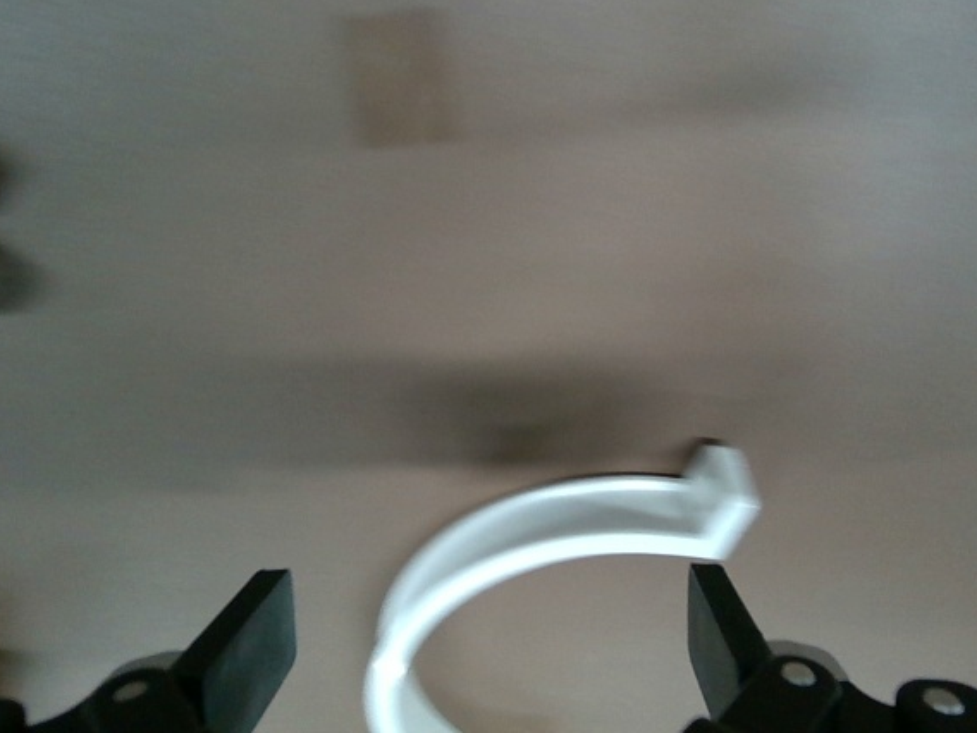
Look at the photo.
The white curved clip is at a depth of 19.9 centimeters.
Pointing the fingers straight at the white curved clip calls for a shift of 5.7 centimeters right and 0.3 centimeters up.
